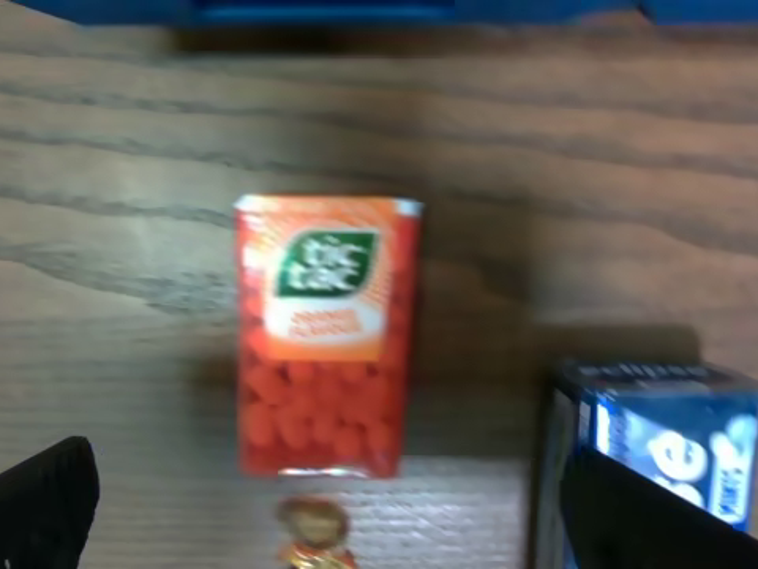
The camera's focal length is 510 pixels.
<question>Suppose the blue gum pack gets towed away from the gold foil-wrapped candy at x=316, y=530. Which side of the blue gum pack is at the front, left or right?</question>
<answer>right</answer>
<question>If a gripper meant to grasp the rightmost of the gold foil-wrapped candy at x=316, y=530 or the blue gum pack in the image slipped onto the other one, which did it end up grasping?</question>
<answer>the gold foil-wrapped candy</answer>
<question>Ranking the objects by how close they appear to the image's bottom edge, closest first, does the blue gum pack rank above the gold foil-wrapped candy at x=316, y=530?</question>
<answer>no</answer>
